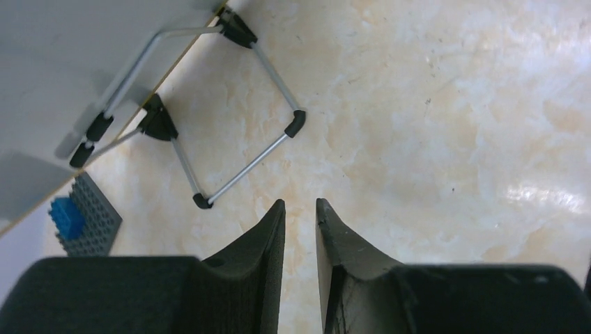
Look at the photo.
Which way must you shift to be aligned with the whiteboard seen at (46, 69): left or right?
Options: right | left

left

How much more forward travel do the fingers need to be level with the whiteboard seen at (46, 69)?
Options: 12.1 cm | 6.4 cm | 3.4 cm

6.4 cm

